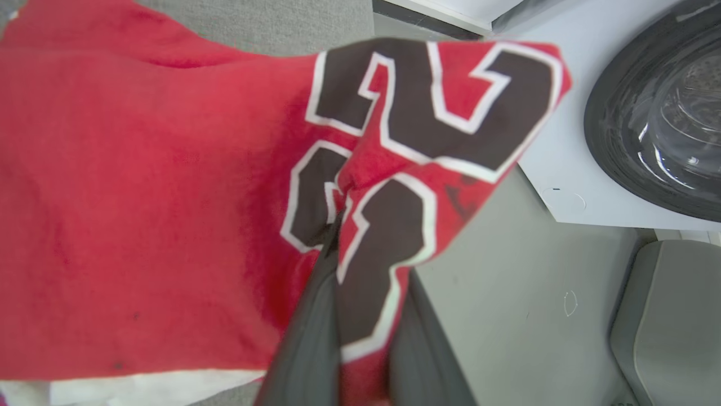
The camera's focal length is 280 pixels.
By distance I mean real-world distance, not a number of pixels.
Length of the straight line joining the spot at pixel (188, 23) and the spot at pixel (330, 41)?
7.9 cm
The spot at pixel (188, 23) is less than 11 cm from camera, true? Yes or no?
no
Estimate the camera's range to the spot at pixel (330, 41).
17.3 cm
